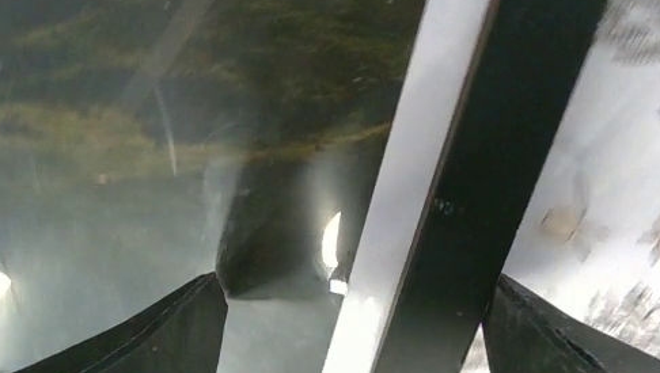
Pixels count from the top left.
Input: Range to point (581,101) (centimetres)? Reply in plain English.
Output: The depth of point (581,101) is 13.3 centimetres.
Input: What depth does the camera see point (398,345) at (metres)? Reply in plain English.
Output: The camera is separated from point (398,345) by 0.159 metres.
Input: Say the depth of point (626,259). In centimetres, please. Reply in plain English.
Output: Point (626,259) lies at roughly 14.3 centimetres from the camera.
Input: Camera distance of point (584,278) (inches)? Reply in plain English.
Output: The estimated depth of point (584,278) from the camera is 5.8 inches.
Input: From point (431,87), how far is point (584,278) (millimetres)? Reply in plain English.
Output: The Euclidean distance from point (431,87) to point (584,278) measures 64 millimetres.
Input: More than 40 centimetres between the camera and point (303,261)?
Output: no
